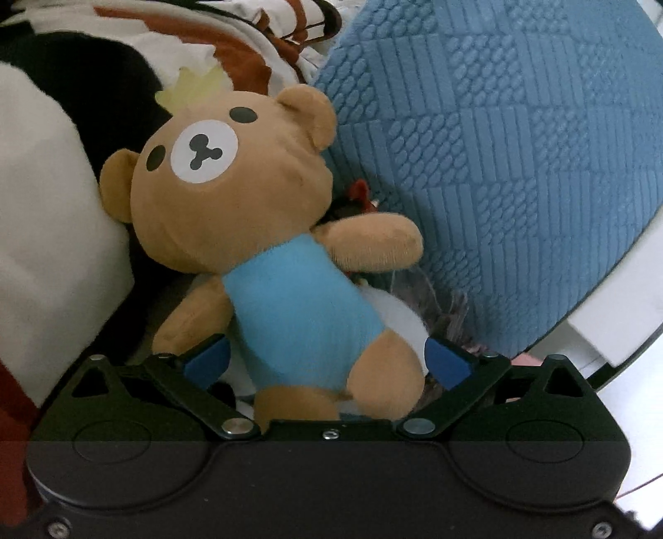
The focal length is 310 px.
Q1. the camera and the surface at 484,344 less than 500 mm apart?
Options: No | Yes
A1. Yes

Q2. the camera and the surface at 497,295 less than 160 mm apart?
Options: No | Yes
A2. No

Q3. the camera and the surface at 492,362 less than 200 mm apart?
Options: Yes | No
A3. Yes

